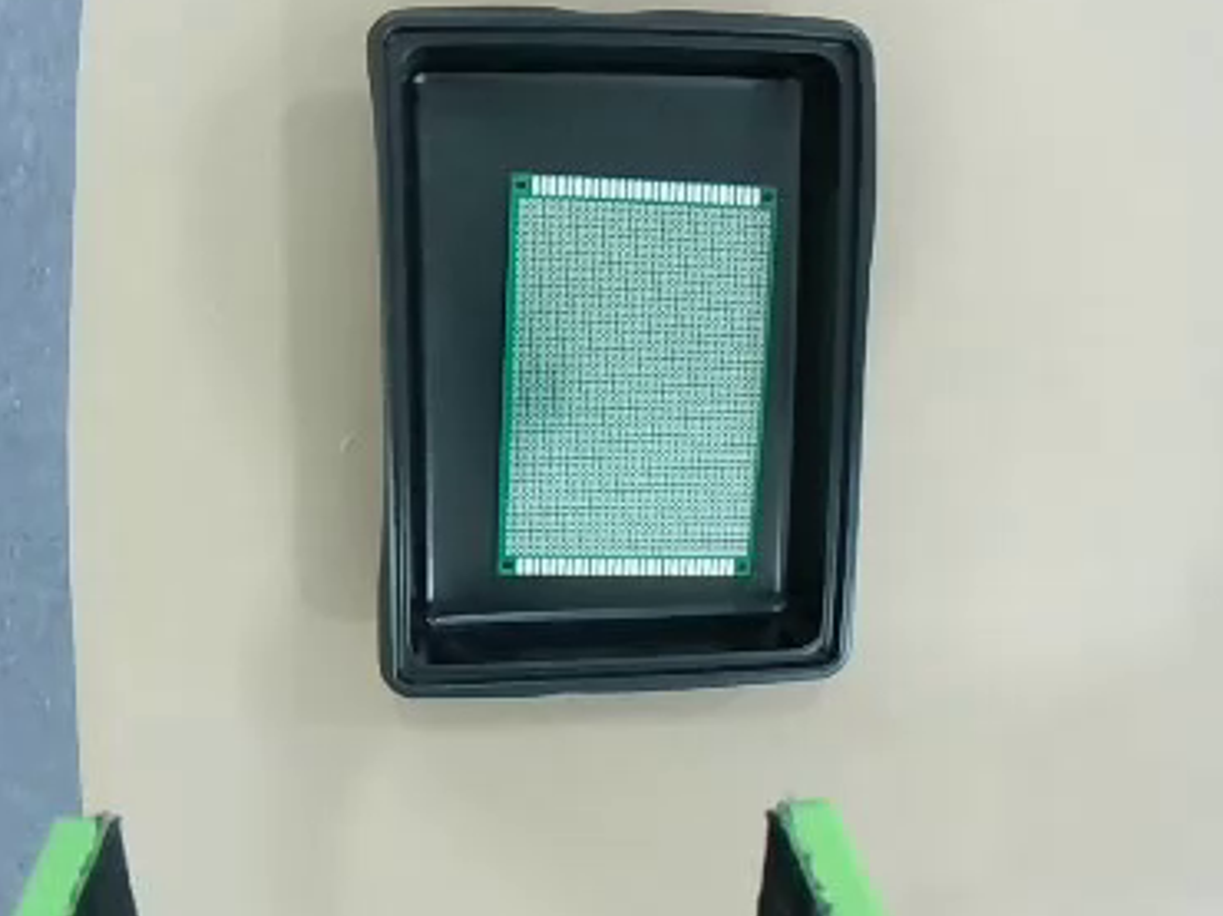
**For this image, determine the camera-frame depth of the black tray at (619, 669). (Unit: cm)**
33.9 centimeters.

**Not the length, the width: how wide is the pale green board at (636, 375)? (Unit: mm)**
80 millimeters.

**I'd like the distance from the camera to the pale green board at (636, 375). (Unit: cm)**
34.9 centimeters.

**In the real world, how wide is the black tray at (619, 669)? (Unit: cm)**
13.3 centimeters.

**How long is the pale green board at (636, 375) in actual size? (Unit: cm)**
12.0 centimeters.

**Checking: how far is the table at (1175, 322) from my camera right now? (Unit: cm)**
35.2 centimeters.

